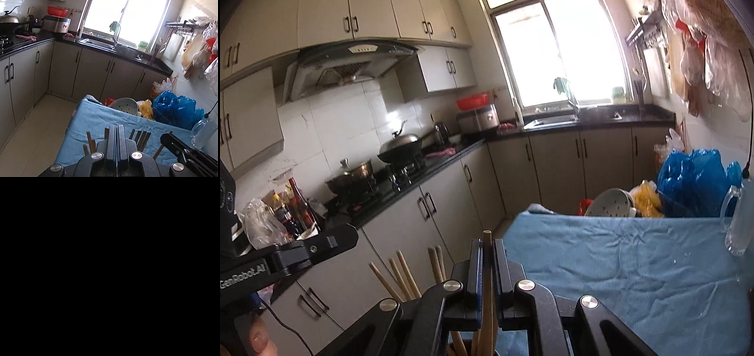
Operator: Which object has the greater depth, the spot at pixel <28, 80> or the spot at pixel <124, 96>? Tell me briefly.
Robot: Farther: the spot at pixel <124, 96>
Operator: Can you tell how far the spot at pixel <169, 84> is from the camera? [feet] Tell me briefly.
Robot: Roughly 4.1 ft.
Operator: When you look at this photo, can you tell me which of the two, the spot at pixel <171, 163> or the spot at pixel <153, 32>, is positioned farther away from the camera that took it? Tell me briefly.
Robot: Probably the spot at pixel <153, 32>.
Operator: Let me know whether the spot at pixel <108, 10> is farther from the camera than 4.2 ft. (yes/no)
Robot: Yes.
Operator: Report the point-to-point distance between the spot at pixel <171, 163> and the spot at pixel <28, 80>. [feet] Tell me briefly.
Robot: roughly 4.2 ft
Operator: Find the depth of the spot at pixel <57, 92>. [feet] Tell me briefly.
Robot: Somewhere near 5.6 ft.
